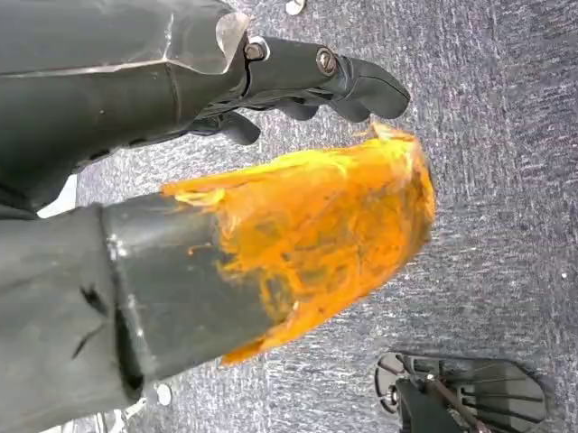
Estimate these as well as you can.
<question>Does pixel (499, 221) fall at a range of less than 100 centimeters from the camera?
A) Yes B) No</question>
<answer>A</answer>
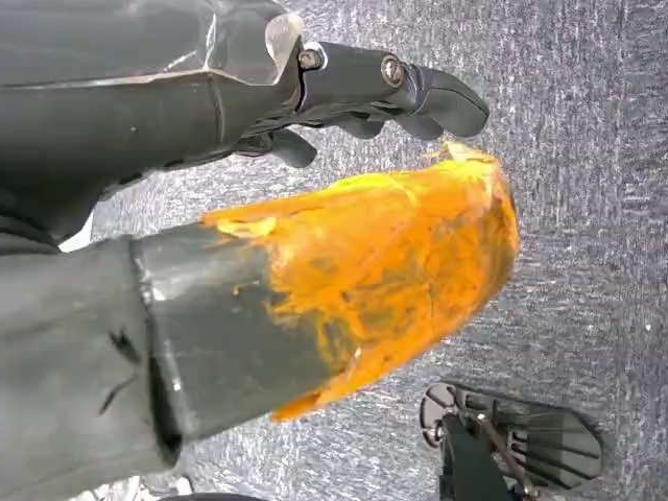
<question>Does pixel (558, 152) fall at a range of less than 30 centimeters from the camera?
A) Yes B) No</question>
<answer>B</answer>
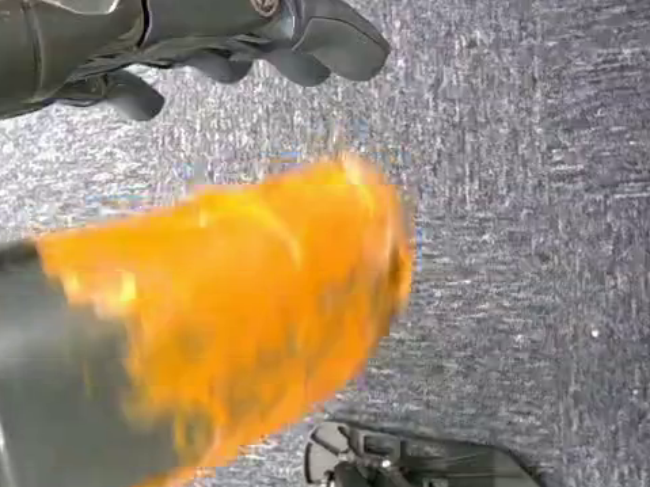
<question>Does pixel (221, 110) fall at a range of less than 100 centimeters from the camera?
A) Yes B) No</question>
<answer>A</answer>
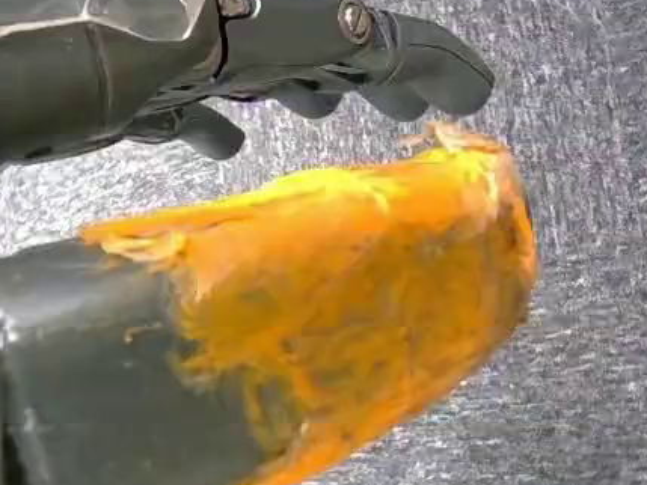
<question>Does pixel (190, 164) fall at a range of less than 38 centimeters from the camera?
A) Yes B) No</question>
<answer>B</answer>
